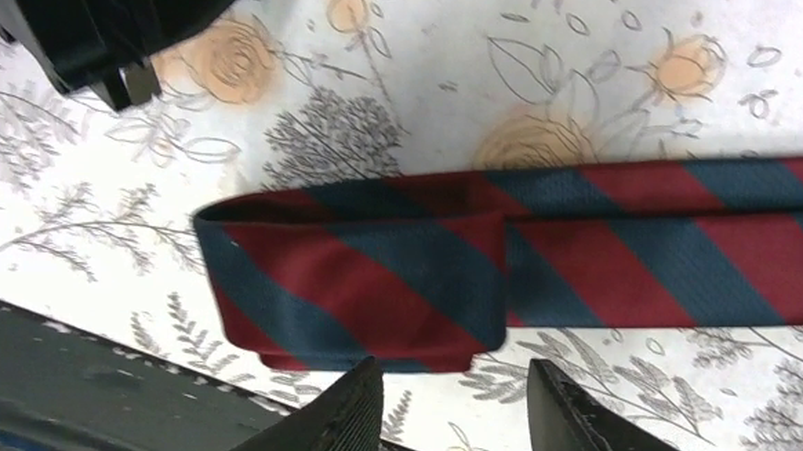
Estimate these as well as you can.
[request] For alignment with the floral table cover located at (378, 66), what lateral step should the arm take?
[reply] Left: 2.5 centimetres.
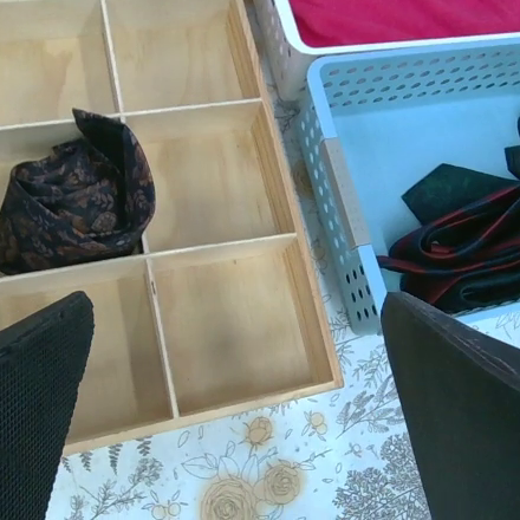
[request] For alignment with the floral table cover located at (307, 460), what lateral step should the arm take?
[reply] Right: 5.0 centimetres.
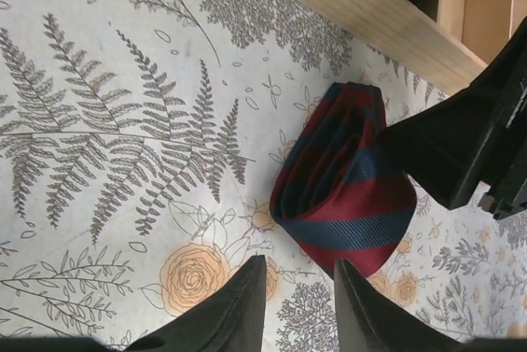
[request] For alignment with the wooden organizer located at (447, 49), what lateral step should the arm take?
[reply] Right: 10.6 centimetres.
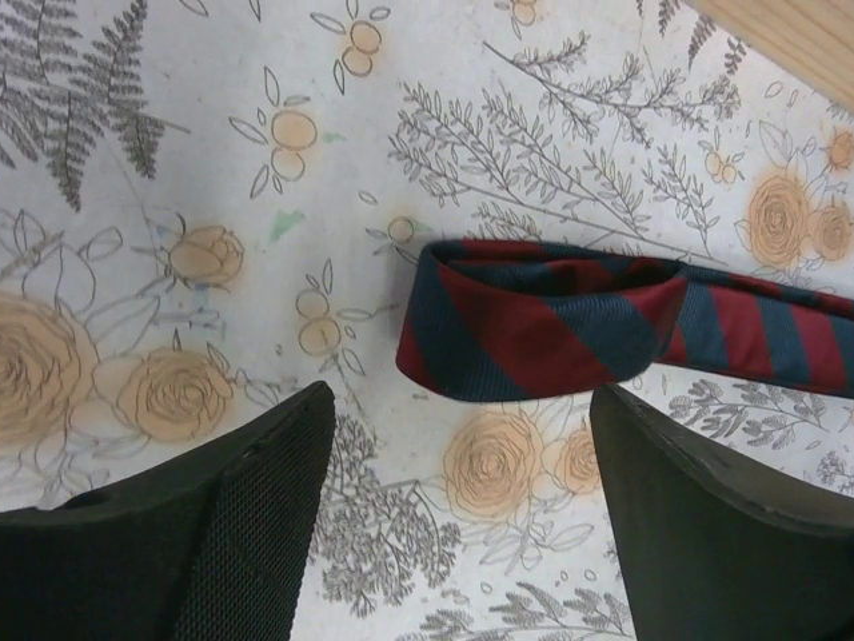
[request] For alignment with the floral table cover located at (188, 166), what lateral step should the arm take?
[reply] Left: 7.5 centimetres.
